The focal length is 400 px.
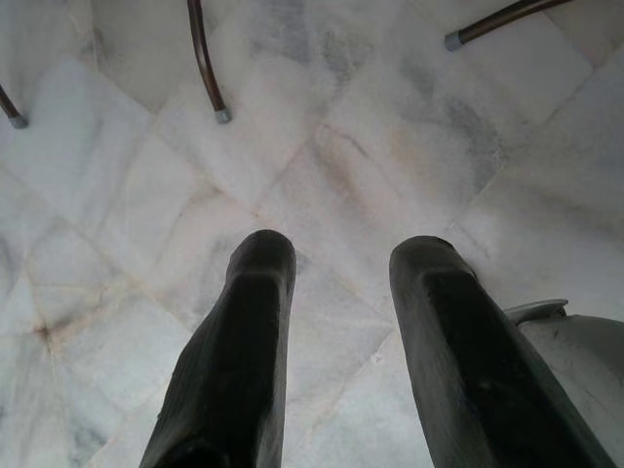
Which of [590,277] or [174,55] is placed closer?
[590,277]

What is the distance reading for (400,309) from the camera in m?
0.091

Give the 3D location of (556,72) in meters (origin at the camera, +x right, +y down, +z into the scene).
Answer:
(0.342, -0.225, 0.554)

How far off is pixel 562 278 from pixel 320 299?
0.353 m

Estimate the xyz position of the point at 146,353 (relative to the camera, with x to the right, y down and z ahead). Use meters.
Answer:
(-0.298, 0.217, 0.707)

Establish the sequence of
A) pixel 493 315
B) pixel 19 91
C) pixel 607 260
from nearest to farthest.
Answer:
pixel 493 315 < pixel 607 260 < pixel 19 91

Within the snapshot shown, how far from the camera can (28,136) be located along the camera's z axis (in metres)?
0.772

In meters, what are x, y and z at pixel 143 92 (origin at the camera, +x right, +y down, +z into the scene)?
(-0.302, -0.249, 0.702)

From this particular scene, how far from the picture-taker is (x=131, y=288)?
28.02 inches

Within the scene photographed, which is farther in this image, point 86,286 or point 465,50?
point 86,286

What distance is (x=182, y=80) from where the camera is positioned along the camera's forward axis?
2.240ft

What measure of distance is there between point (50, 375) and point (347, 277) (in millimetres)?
610

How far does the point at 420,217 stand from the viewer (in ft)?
1.965

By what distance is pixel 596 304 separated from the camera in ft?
1.801

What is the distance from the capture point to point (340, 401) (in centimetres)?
63.0

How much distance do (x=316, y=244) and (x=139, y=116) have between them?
39.3 cm

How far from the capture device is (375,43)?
23.96 inches

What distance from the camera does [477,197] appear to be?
58.1 cm

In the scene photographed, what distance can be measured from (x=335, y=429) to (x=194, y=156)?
50.9 centimetres

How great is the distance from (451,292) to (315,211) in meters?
0.566

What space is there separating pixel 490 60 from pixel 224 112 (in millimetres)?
413

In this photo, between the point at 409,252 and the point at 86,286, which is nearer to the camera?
the point at 409,252

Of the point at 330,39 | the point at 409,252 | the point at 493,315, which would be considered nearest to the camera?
the point at 493,315
